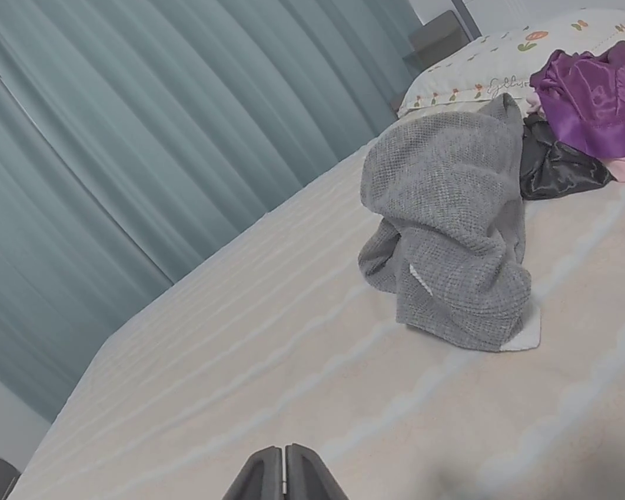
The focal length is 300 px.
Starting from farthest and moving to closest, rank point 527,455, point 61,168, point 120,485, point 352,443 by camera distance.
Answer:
point 61,168 → point 120,485 → point 352,443 → point 527,455

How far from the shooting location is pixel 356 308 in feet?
1.019

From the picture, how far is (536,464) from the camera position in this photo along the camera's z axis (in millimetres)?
112

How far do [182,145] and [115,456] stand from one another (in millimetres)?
1202

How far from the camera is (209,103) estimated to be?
1.188m

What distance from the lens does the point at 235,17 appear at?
1.102 meters

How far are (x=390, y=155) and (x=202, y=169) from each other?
3.776 feet

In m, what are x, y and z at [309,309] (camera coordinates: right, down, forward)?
(-0.003, 0.071, 0.364)

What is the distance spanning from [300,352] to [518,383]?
203mm

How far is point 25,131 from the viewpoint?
3.364 ft

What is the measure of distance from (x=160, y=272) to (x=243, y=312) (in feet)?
3.487

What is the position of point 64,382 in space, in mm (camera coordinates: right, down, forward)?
(-1569, 803, 1426)

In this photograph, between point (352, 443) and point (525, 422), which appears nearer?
point (525, 422)

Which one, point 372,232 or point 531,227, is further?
point 372,232

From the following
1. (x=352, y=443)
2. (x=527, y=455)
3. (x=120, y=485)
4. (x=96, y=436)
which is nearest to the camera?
(x=527, y=455)

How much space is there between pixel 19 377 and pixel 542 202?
8.527 ft

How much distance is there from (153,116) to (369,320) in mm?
1301

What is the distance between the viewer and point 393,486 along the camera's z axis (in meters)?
0.142

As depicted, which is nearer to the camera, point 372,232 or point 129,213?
point 372,232

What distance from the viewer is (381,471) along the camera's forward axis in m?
0.154

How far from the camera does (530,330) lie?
173 mm

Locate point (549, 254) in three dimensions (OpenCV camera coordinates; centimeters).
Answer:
(19.6, -0.2, 22.0)

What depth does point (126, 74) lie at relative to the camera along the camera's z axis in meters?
1.078
